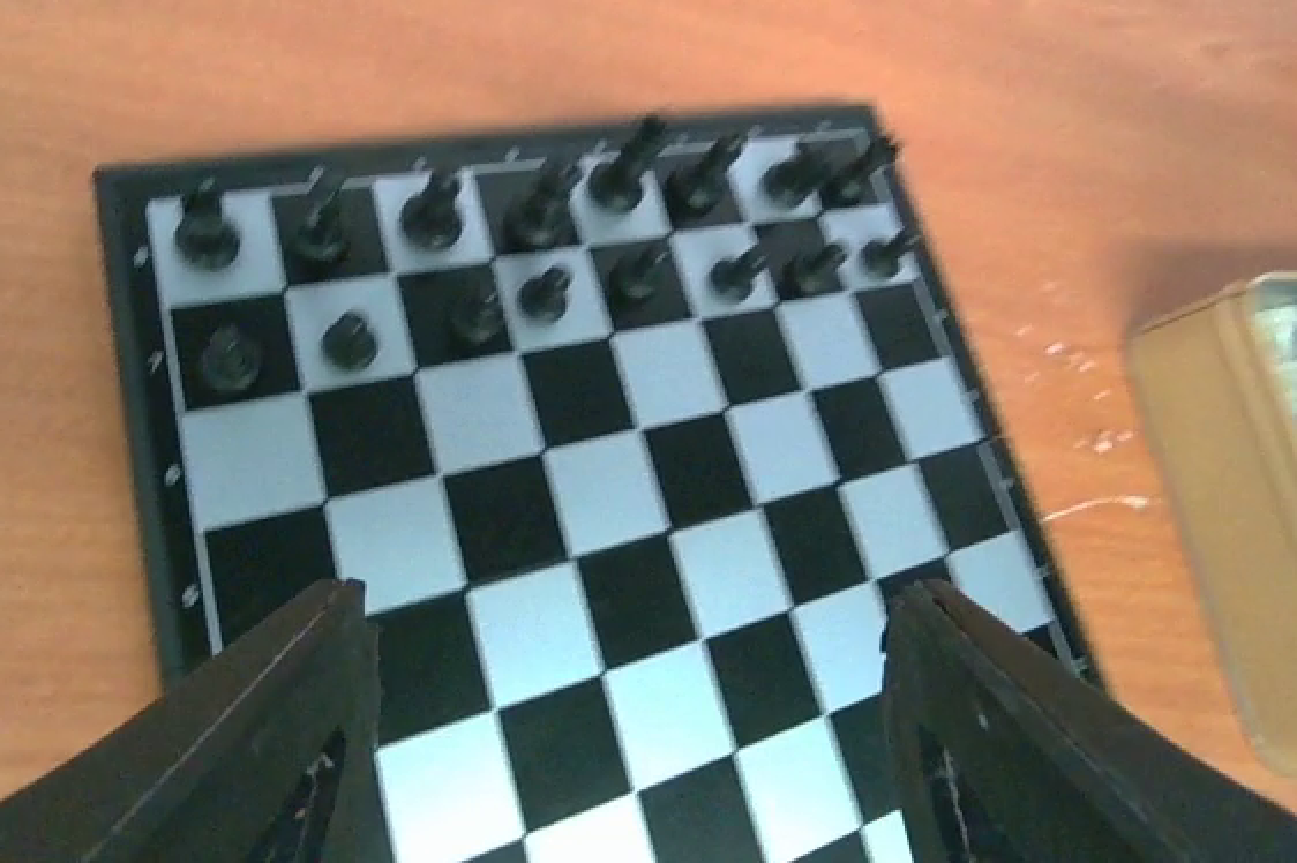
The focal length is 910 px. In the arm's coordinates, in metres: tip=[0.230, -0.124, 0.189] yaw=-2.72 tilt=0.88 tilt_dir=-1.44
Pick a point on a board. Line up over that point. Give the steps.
Board: at (631, 529)
Going straight down, the gripper lands at: (428, 670)
Error right in the image ≈ 0.056 m
Error up in the image ≈ 0.040 m
Image right, in the arm's axes = (cos(yaw), sin(yaw)) = (cos(-2.72), sin(-2.72)) = (-0.912, -0.409)
Image up, in the arm's axes = (-sin(yaw), cos(yaw)) = (0.409, -0.912)
Move = error right × image right + error up × image up = 0.056 × (-0.912, -0.409) + 0.040 × (0.409, -0.912) = (-0.035, -0.059) m
Goal = tip + move = (0.230, -0.124) + (-0.035, -0.059) = (0.195, -0.183) m
Distance to move = √((-0.035)² + (-0.059)²) = 0.069 m
Lined up before moving (within 0.02 m)? 0.069 ≥ 0.02, so no
